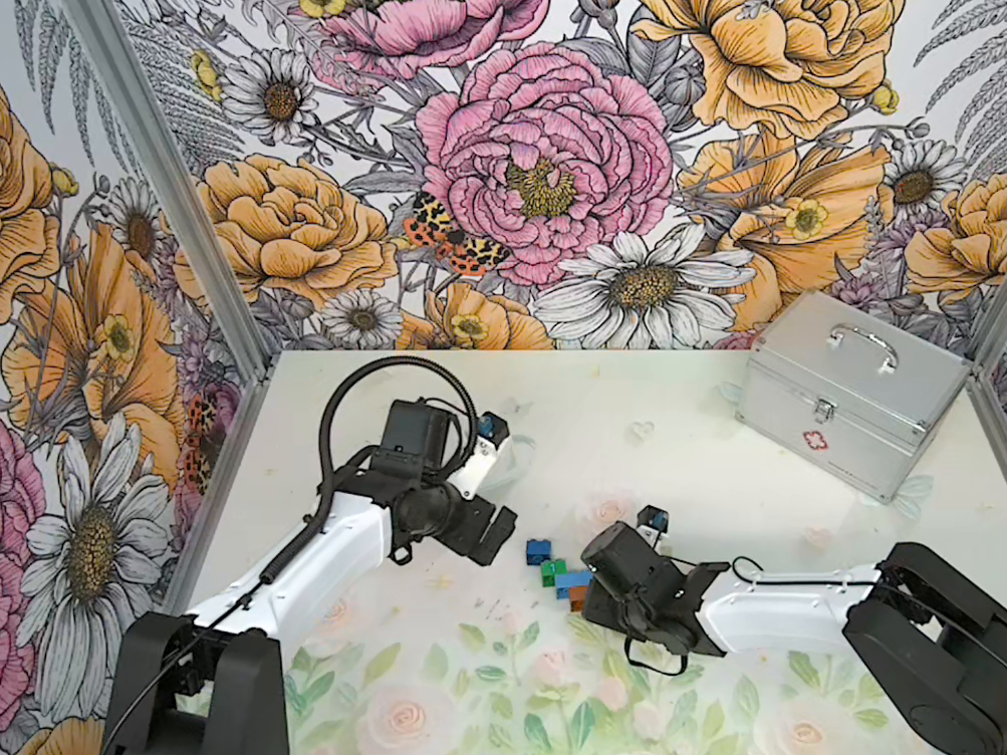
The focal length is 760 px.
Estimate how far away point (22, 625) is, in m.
0.760
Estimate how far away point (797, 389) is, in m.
1.029
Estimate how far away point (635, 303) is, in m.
1.201
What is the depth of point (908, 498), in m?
1.069
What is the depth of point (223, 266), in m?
1.124
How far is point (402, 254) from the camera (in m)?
1.127
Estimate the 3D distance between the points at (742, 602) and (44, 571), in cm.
71.0
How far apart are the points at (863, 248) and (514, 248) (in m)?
0.513
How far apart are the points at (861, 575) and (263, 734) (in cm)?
42.0
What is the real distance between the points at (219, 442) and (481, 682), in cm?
59.6
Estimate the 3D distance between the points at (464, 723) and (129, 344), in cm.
61.7
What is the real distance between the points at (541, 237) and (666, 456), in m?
0.366
